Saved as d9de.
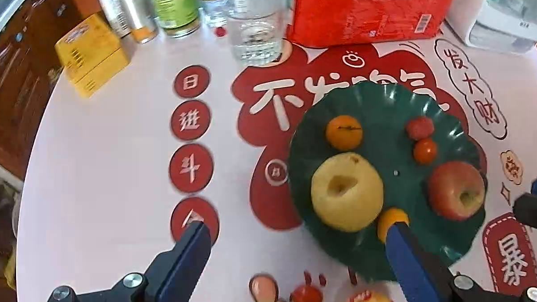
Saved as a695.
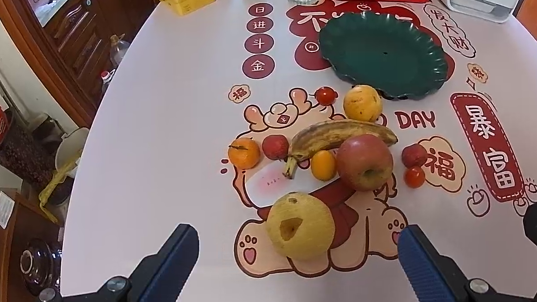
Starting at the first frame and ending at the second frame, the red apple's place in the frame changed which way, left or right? left
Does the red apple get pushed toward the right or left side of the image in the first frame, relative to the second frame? right
